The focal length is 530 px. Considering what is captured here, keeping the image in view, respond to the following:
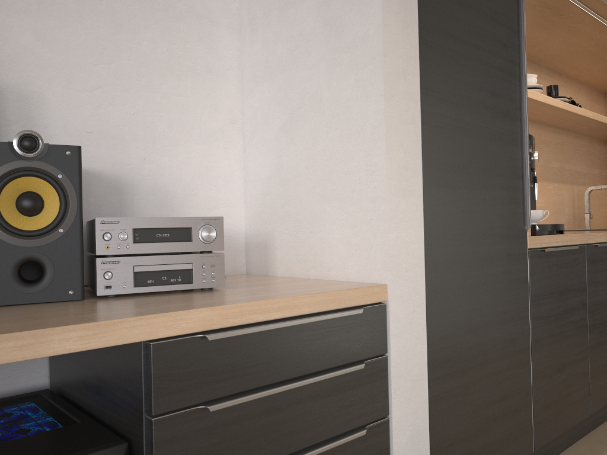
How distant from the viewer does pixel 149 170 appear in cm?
152

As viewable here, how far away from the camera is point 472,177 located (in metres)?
1.56

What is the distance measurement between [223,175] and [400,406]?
2.88ft

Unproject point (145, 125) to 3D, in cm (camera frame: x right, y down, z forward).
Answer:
(-46, -29, 151)

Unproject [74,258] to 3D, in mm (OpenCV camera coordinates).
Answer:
(-479, 65, 1098)

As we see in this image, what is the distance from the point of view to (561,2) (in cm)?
234

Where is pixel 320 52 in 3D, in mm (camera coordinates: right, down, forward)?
(49, -486, 1459)

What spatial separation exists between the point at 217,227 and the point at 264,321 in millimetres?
290

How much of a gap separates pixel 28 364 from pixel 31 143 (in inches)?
22.6

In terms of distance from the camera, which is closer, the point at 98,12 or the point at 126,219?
the point at 126,219

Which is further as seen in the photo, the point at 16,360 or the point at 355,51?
the point at 355,51

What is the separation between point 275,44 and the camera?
161cm

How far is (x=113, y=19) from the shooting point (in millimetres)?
1459

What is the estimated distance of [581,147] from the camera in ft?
11.9

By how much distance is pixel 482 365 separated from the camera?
1577mm

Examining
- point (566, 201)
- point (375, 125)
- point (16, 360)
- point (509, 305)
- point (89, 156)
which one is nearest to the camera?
point (16, 360)

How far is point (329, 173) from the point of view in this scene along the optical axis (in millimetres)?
1439

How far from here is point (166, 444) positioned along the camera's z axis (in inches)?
35.2

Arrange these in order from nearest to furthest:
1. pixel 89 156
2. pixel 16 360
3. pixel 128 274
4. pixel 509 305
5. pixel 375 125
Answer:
pixel 16 360
pixel 128 274
pixel 375 125
pixel 89 156
pixel 509 305

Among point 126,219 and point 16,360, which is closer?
point 16,360

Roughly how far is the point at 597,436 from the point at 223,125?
197 centimetres

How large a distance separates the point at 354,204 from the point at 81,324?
2.52 feet

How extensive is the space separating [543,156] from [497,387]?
205 centimetres
